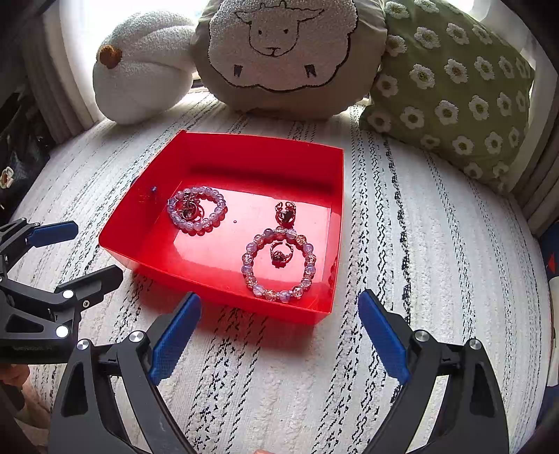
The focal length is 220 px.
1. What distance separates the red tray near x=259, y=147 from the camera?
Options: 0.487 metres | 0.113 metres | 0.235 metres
0.235 metres
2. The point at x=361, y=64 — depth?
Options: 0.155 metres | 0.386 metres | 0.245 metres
0.245 metres
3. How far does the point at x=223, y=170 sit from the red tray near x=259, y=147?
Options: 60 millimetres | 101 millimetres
60 millimetres
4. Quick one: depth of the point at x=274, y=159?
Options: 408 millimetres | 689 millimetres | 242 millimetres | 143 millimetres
242 millimetres
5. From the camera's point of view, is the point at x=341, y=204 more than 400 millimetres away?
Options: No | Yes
No
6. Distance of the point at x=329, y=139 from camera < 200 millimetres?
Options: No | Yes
No
